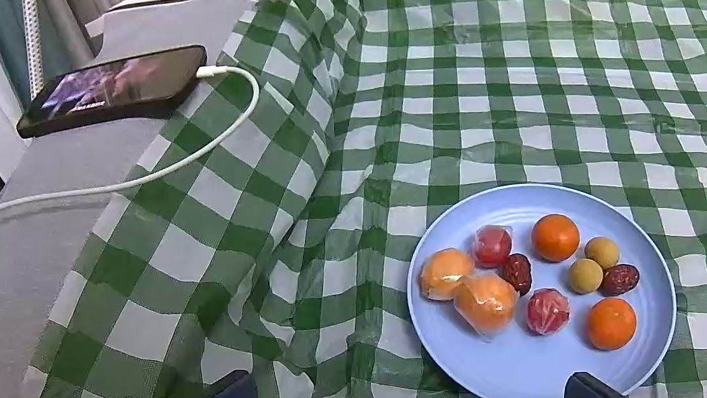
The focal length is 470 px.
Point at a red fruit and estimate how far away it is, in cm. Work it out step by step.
Location: (546, 308)
Opposite edges: (547, 288), (547, 334)
Size in the image = 334 - 288 = 46 px
True size: about 3.2 cm
Depth = focal length * true size / size in the image = 470 * 3.2 / 46 = 32.7 cm
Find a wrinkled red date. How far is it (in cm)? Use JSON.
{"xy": [514, 271], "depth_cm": 34.4}
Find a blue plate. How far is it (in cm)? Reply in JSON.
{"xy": [518, 369], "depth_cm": 31.3}
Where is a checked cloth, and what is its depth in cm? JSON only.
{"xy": [694, 33], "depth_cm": 50.8}
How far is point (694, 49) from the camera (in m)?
0.505
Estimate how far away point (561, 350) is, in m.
0.318
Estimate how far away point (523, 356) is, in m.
0.318
